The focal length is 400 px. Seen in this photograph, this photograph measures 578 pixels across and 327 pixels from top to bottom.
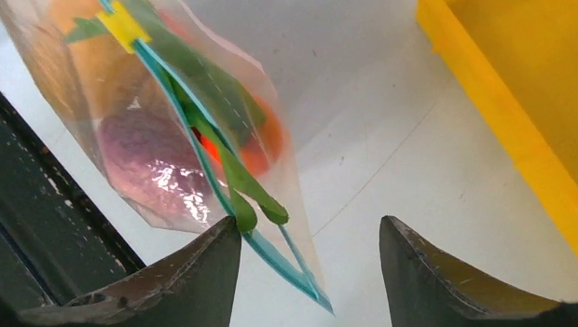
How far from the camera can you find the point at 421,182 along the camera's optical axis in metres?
0.338

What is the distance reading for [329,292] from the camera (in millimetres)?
321

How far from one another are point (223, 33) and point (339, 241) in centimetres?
23.4

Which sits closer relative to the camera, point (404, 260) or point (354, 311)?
point (404, 260)

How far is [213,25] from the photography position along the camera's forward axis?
16.06 inches

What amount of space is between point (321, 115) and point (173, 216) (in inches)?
7.64

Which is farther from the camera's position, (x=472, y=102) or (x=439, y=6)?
(x=472, y=102)

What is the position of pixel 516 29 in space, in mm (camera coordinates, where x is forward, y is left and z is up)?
(366, -213, 126)

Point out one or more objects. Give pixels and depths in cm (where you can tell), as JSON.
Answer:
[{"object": "yellow slider", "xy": [124, 27], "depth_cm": 12.9}, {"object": "teal zipper", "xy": [281, 264]}]

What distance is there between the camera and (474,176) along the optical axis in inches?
13.12

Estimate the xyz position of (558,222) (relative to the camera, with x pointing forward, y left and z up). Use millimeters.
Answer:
(303, -214, -46)

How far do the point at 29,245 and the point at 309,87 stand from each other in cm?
28.6

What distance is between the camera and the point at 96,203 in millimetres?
371

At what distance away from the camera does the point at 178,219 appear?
210mm

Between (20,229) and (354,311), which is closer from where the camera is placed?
(354,311)

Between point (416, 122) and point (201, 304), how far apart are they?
29.9 cm

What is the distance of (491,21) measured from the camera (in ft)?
1.219

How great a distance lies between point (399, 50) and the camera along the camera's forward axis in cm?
37.7
